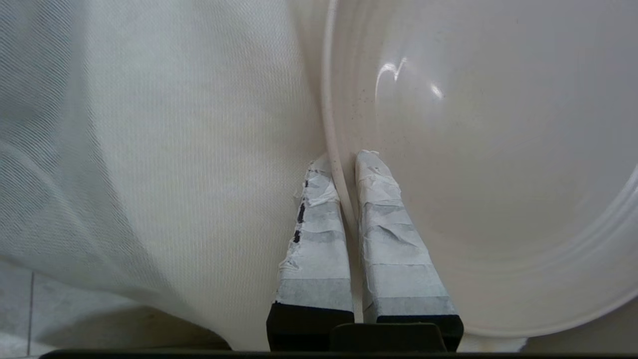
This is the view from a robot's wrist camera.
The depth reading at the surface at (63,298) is 51.8 centimeters.
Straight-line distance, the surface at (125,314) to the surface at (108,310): 2.7 centimeters.
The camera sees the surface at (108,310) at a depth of 54.0 centimeters.
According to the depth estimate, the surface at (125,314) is 54.9 centimeters from the camera.
